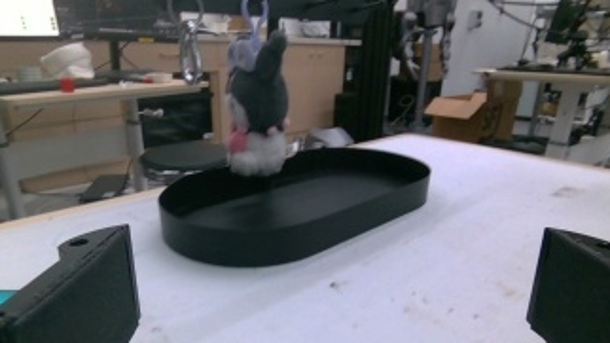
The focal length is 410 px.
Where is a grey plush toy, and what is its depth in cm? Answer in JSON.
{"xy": [256, 93], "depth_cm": 35.2}
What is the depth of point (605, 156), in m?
2.239
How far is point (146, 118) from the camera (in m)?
2.666
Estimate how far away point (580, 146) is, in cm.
192.1
